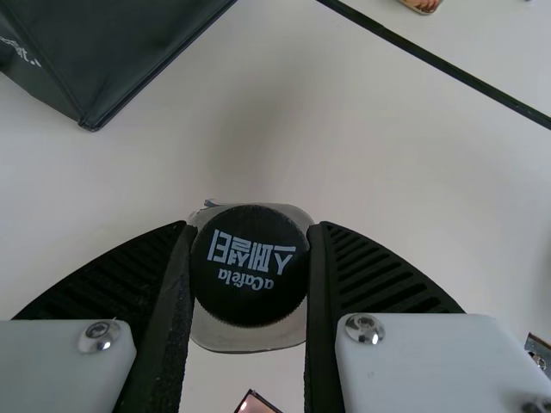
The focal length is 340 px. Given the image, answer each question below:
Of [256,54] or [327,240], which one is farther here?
[256,54]

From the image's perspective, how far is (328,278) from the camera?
9.3 cm

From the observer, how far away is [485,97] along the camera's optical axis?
1.235 feet

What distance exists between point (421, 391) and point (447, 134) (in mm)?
351

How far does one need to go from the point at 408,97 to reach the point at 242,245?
0.33 metres

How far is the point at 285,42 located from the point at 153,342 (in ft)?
1.20

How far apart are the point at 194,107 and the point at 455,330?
312mm

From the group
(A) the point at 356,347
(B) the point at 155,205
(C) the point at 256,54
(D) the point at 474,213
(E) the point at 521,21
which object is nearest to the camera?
(A) the point at 356,347

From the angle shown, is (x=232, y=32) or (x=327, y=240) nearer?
(x=327, y=240)

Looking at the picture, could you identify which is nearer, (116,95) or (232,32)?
(116,95)

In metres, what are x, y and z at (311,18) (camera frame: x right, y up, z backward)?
(0.041, 0.212, -0.387)

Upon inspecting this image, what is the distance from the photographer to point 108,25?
26.2 cm

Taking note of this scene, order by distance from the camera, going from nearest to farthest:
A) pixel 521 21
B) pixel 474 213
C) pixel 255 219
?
pixel 255 219 < pixel 474 213 < pixel 521 21

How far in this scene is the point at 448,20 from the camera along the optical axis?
41.2 cm

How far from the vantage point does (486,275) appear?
1.005 ft

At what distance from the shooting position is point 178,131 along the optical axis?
0.32m

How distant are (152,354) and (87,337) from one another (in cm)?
1.3

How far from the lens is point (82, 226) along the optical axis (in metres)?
0.28

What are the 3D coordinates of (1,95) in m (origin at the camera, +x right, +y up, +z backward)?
(-0.257, 0.098, -0.311)

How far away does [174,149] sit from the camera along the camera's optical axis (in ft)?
1.03

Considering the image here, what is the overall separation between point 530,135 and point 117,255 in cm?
43.0

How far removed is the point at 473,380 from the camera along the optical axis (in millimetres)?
58

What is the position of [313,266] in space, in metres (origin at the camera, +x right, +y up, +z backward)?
(0.011, -0.019, -0.100)
